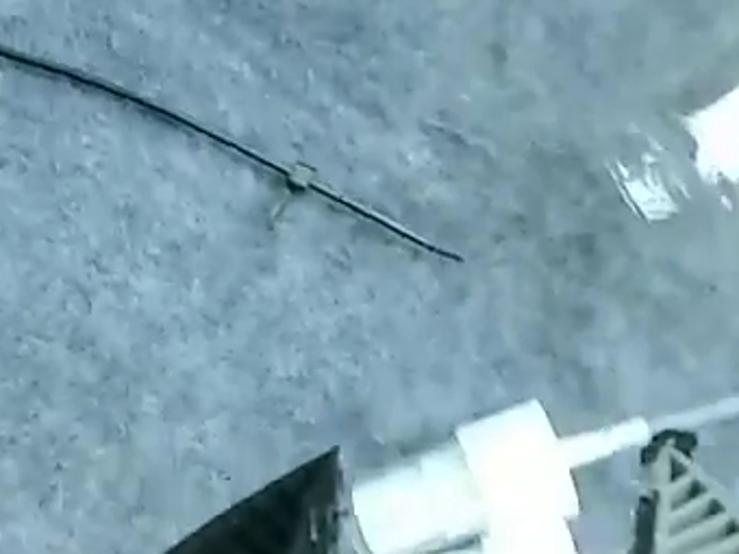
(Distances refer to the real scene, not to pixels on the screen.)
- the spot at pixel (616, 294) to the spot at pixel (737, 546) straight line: 84 millimeters
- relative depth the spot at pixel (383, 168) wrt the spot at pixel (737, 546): 76 millimeters
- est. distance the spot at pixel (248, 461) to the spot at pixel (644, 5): 110 millimeters
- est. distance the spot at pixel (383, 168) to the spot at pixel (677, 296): 60 millimeters
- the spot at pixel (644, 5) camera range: 180 millimeters
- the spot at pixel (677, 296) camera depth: 184 millimeters
